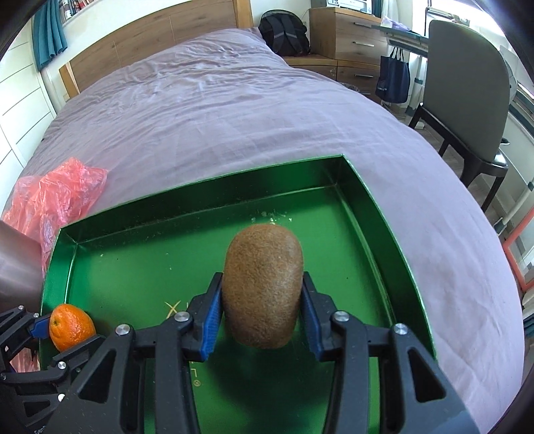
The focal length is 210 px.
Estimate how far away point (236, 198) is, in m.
0.167
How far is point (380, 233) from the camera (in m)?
0.117
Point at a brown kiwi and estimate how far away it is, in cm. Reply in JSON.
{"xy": [262, 284], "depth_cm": 9.2}
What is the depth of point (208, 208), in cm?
16.9
